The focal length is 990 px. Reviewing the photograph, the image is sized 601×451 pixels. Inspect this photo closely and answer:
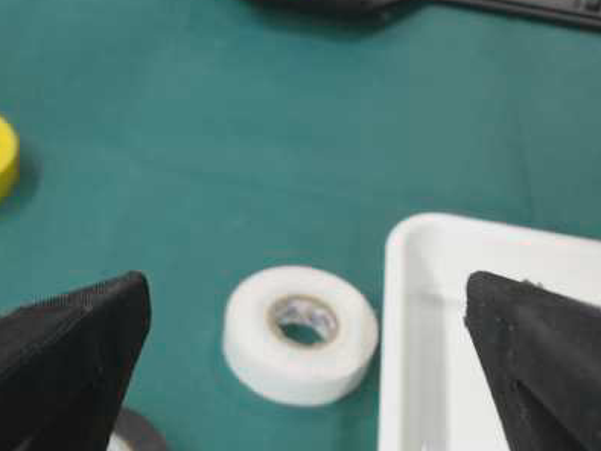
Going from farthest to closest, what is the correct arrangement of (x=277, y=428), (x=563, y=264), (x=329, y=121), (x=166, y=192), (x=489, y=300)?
(x=329, y=121) → (x=166, y=192) → (x=563, y=264) → (x=277, y=428) → (x=489, y=300)

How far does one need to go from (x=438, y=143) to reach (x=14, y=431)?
54.8 centimetres

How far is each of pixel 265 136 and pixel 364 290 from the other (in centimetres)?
13.7

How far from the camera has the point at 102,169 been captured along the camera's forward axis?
1.860ft

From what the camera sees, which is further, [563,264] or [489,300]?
[563,264]

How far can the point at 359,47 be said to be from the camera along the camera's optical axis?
70.7 centimetres

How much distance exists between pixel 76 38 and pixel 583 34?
38.6 centimetres

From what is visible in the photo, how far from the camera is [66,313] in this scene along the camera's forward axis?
12.4 cm

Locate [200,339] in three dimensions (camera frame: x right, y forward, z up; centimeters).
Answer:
(-4.9, 48.3, -5.6)

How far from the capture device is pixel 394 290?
471 millimetres

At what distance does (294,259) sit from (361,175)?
0.293ft

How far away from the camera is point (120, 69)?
25.36 inches

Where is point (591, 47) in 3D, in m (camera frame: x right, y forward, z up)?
(0.223, 0.757, 0.136)

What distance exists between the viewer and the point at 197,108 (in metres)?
0.62

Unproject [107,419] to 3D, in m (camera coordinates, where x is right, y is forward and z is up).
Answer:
(-0.027, 0.136, -0.027)

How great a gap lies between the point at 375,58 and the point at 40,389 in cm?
60.9

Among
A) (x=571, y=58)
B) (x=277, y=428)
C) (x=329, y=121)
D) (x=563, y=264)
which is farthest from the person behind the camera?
(x=571, y=58)

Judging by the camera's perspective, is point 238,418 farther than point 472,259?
No

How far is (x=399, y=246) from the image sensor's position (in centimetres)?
49.2

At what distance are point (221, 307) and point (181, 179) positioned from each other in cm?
10.2

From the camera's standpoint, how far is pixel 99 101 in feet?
2.02

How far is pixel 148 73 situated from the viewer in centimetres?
64.4
